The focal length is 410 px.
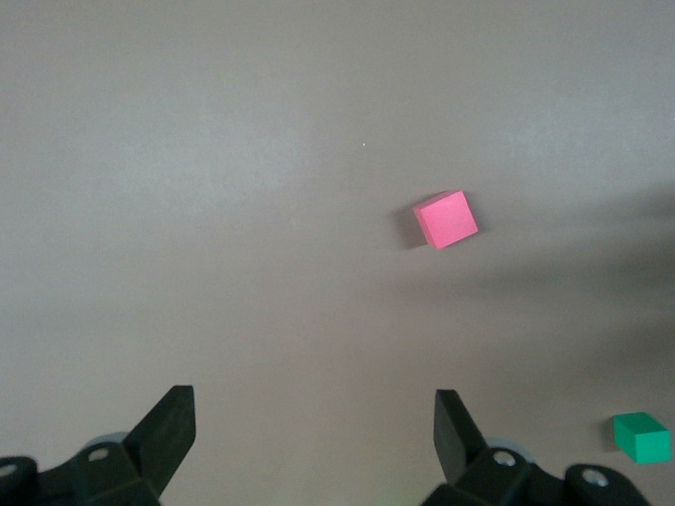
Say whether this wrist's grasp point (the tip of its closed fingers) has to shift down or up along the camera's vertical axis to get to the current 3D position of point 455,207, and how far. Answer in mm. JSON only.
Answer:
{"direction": "up", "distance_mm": 128}

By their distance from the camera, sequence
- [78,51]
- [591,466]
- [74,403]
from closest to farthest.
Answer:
[591,466]
[78,51]
[74,403]

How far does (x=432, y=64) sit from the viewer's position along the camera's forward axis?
557mm

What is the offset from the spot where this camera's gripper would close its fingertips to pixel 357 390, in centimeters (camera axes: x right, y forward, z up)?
(3.6, 47.6, -14.6)

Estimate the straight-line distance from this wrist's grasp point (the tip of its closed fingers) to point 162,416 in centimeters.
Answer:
6.0

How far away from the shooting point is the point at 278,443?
0.658 meters

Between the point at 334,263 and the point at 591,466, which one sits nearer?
the point at 591,466

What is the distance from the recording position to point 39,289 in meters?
0.622

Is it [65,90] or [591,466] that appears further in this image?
[65,90]

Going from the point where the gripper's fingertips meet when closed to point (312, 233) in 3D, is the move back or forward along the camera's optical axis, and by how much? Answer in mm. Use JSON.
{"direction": "forward", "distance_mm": 436}

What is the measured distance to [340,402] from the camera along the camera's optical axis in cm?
64.4

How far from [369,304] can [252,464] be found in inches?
13.06

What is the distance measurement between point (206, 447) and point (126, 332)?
0.226 m

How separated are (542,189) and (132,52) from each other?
608 mm

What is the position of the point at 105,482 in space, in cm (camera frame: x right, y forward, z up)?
(-5.5, 9.4, -5.2)

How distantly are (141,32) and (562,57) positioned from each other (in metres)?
0.578

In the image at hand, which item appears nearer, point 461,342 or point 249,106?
point 249,106

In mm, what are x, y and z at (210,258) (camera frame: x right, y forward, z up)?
(-195, 609, -2)

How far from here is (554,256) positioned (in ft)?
1.963

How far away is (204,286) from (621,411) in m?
0.679

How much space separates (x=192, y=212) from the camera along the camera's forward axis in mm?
598

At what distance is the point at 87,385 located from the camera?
2.124 feet

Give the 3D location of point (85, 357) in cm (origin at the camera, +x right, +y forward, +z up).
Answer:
(-40.2, 64.0, -15.9)

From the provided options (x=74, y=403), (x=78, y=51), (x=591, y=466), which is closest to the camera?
(x=591, y=466)

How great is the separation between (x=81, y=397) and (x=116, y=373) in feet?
0.243

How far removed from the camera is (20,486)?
0.305ft

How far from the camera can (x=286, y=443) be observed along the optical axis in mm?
658
